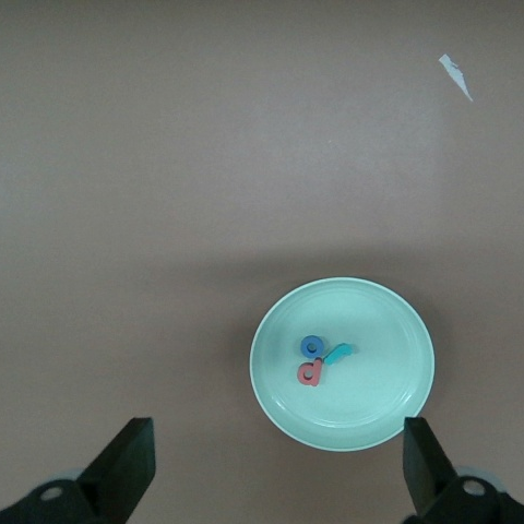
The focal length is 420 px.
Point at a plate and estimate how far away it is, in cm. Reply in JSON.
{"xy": [374, 386], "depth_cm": 47.6}
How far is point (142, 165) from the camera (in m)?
0.452
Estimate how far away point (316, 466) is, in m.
0.501
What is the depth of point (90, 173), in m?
0.455
